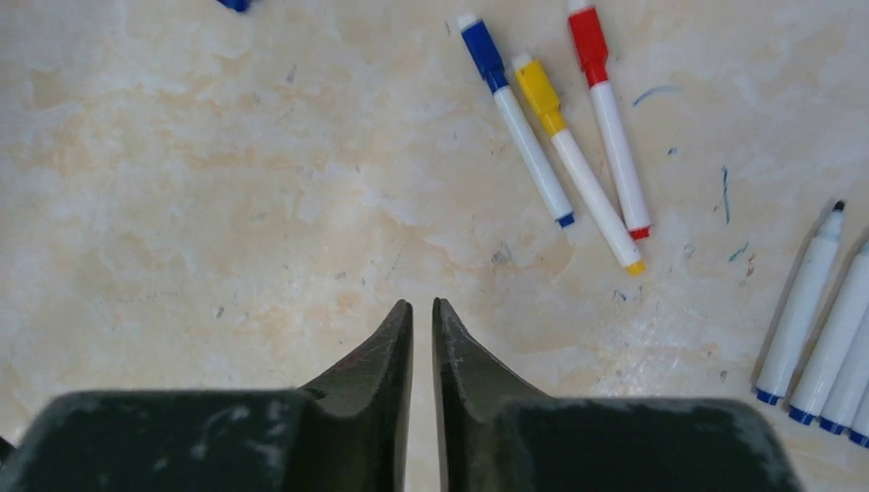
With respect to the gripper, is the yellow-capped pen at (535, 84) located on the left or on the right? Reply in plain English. From what I can see, right.
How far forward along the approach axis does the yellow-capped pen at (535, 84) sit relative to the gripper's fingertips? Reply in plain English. That'd be 105 mm.
